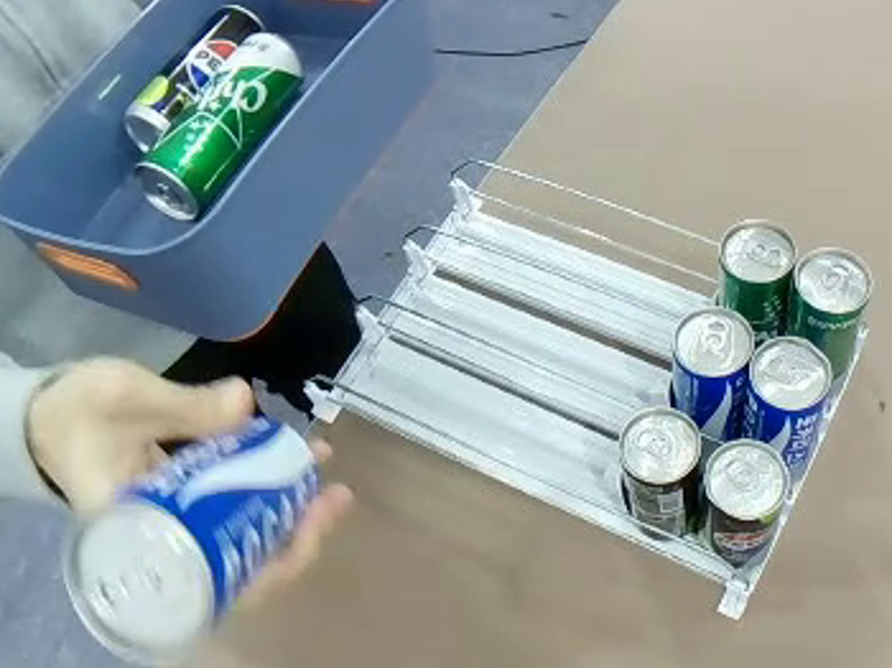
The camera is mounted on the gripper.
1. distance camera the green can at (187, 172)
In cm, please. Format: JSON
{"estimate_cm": 50.5}
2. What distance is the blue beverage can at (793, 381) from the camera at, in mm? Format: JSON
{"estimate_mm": 550}
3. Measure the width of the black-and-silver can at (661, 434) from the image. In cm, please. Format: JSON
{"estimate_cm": 4.5}
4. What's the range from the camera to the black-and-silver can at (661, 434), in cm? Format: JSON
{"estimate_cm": 56.5}
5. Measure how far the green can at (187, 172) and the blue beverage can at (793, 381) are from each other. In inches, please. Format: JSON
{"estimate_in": 15.4}
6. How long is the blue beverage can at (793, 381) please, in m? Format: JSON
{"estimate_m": 0.070}
